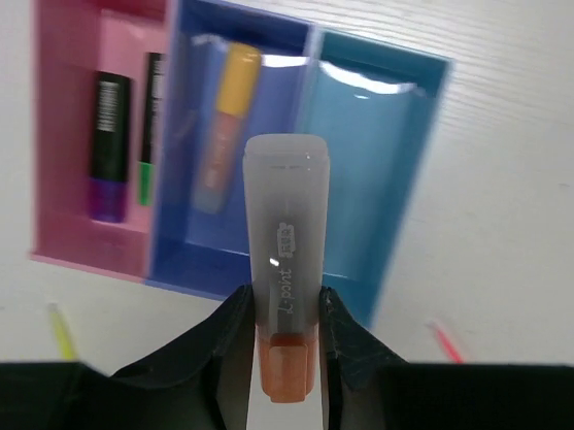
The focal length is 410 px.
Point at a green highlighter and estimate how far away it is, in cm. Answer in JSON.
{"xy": [156, 59], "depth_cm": 27.4}
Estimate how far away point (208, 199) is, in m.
0.298
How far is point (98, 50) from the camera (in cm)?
27.3
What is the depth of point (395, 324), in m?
0.340
